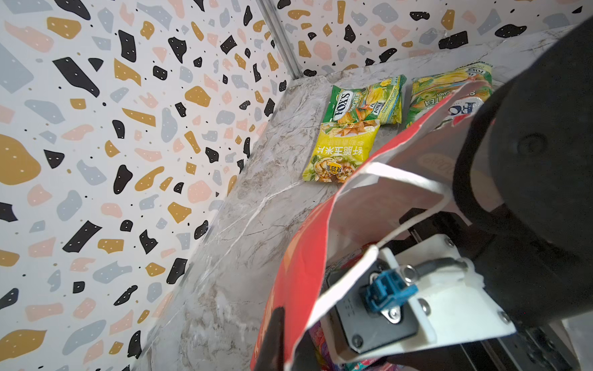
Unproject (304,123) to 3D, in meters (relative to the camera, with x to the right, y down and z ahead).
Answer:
(0.020, -0.151, 0.597)

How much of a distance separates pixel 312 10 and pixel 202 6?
0.940ft

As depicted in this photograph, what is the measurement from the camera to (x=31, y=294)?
1.050 feet

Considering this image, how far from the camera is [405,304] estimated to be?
10.0cm

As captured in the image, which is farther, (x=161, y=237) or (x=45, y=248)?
(x=161, y=237)

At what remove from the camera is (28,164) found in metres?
0.313

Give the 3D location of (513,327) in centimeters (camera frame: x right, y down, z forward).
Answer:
(10.9, 6.7, 11.3)

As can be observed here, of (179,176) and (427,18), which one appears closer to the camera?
(179,176)

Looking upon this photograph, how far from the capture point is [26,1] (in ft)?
1.006

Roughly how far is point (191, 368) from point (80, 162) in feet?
1.222

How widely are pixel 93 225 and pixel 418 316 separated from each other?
19.45 inches

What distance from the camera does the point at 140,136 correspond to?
1.404ft

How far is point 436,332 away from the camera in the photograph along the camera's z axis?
102mm

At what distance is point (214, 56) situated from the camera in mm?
545

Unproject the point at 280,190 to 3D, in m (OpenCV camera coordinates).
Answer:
(-0.038, 0.013, 0.505)

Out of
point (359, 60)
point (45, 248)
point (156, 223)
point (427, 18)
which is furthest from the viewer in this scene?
point (359, 60)

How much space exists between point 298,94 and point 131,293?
0.622m

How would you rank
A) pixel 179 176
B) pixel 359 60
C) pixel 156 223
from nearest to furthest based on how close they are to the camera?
pixel 156 223 < pixel 179 176 < pixel 359 60

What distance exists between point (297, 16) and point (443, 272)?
732mm

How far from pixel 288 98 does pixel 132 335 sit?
0.670 meters

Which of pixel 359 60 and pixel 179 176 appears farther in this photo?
pixel 359 60

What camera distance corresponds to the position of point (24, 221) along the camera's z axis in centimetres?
31.2

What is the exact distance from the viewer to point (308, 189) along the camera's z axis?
47.3cm
